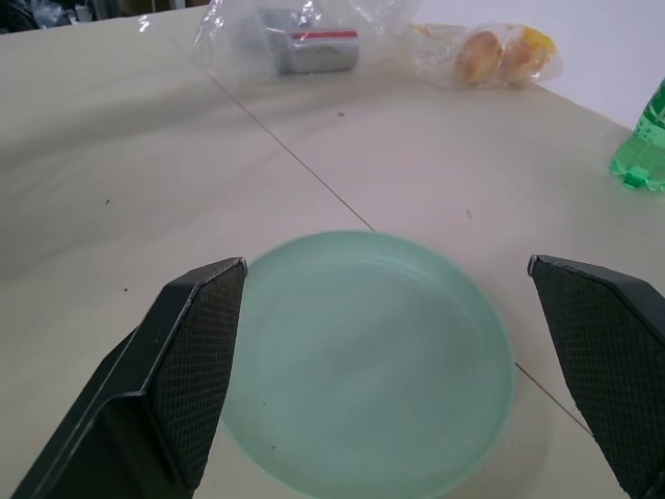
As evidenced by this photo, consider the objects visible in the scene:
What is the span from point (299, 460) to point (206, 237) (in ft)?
0.642

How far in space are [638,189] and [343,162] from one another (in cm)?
33.2

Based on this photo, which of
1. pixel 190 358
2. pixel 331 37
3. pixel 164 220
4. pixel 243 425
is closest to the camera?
pixel 190 358

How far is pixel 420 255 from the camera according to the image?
0.326 m

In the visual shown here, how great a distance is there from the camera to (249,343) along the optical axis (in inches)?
10.59

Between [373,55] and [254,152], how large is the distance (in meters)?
0.270

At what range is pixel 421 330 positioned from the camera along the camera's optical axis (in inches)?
11.37

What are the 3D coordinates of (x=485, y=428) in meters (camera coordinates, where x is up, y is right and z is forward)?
(-0.104, 0.092, 0.236)

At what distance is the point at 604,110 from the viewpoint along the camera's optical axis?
559mm

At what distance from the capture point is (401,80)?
1.880ft

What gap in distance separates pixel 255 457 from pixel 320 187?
25.5 centimetres

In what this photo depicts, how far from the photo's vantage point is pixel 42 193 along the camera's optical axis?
0.367m

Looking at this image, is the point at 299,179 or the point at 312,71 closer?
the point at 299,179

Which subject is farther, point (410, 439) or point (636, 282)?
point (410, 439)

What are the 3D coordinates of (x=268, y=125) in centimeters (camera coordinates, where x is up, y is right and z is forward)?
(14.2, -6.8, 47.2)

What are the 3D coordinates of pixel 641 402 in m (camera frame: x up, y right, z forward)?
(-0.025, 0.051, 0.066)

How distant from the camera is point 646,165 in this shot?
43.9 cm

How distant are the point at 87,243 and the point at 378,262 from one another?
0.237 meters

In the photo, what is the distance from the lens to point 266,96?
0.513 m

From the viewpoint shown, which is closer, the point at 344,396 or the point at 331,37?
the point at 344,396

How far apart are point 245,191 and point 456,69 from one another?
373 mm

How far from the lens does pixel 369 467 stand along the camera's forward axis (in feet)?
0.733

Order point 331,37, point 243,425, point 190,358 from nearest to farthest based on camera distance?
point 190,358, point 243,425, point 331,37
